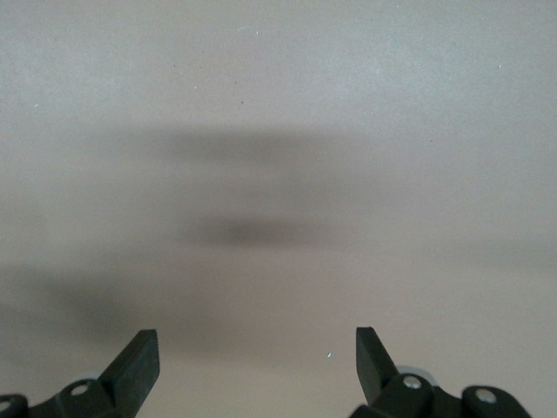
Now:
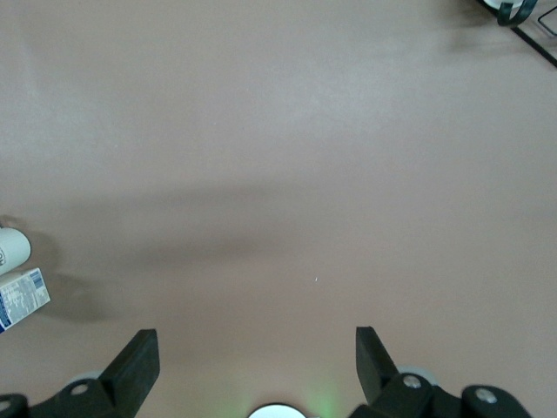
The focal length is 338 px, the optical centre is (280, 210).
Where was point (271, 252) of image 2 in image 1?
[260, 307]
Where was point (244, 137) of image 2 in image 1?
[236, 120]
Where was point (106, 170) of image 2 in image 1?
[19, 144]
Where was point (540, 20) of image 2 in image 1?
out of view
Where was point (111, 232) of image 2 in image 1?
[28, 237]
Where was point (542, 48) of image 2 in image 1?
out of view
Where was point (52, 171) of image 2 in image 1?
out of view
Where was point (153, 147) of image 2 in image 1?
[90, 118]
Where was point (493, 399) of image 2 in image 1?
on the gripper
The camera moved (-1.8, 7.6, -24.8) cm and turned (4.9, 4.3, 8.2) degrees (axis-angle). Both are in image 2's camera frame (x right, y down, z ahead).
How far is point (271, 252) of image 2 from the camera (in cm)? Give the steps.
Same point in image 1: (260, 307)
Lens distortion: small
Without the rotation = (260, 307) rotated by (-4.9, -4.3, -8.2) degrees = (250, 344)
Parallax in y = 344 - 252 = 92 px
Pixels from centre = 344 - 210 = 134 px
Depth = (focal length * move down - pixels from centre * move ahead) / parallax = (338 * 7.6 - 134 * (-24.8)) / 92 = (2568.8 - (-3323.2)) / 92 = 5892 / 92 = 64.0 cm
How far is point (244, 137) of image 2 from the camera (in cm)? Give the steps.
Same point in image 1: (236, 120)
Lens distortion: small
Without the rotation = (236, 120) rotated by (-4.9, -4.3, -8.2) degrees = (201, 158)
Parallax in x = 201 - 244 = -43 px
Pixels from centre = 201 - 280 = -79 px
Depth = (focal length * move right - pixels from centre * move ahead) / parallax = (338 * (-1.8) - (-79) * (-24.8)) / (-43) = (-608.4 - 1959.2) / (-43) = -2567.6 / (-43) = 59.7 cm
